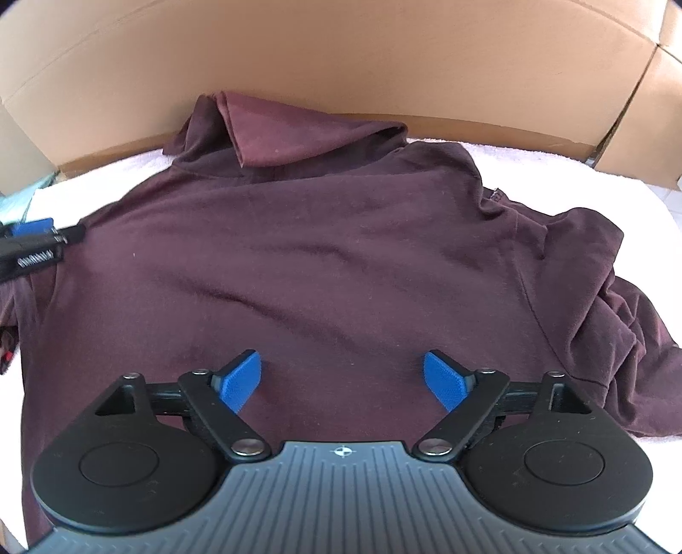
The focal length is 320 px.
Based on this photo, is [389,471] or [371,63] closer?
[389,471]

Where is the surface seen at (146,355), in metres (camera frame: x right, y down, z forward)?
(-0.119, 0.044, 0.159)

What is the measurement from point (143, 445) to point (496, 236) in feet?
0.607

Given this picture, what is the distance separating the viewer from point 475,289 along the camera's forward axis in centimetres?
16.4

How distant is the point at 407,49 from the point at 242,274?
191mm

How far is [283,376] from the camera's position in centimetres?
15.1

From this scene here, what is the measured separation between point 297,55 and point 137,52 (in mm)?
142

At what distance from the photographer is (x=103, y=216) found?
216 millimetres

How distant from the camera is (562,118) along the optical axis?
0.661ft

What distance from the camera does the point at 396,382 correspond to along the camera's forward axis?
14.6 cm

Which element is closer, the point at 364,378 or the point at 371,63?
the point at 364,378

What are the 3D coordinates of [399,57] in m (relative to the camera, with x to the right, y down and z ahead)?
(0.038, -0.162, 0.186)

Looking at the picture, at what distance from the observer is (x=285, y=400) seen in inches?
5.70

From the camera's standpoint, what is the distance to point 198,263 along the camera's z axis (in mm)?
187

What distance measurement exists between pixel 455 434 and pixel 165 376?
15.6 centimetres

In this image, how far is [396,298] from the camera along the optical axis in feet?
0.548

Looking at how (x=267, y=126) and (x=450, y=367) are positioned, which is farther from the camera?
(x=267, y=126)

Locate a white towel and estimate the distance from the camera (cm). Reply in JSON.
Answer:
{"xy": [576, 188], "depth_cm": 21.4}
